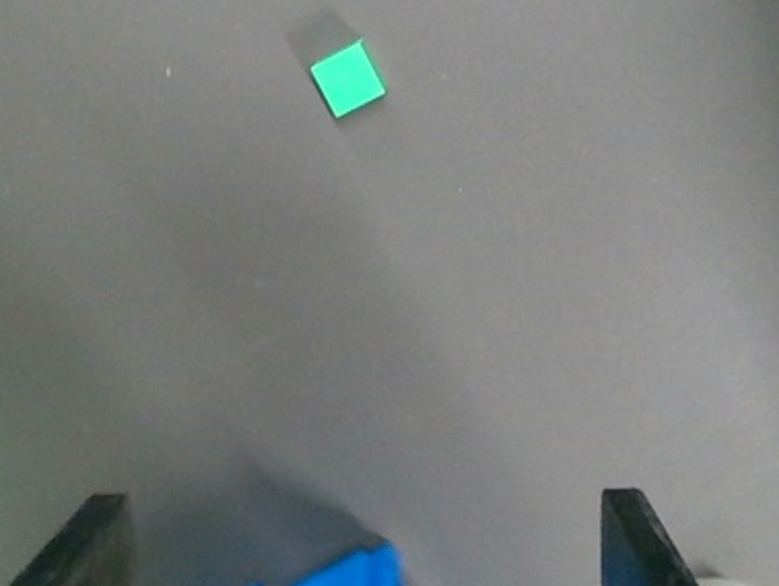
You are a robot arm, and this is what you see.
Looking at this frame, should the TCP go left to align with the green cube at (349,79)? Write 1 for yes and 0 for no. 1
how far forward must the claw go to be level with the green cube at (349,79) 13.8in.
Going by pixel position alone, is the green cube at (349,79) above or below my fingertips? Above.
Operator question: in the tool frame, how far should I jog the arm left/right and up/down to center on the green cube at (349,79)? 1.4in left / 5.3in up.
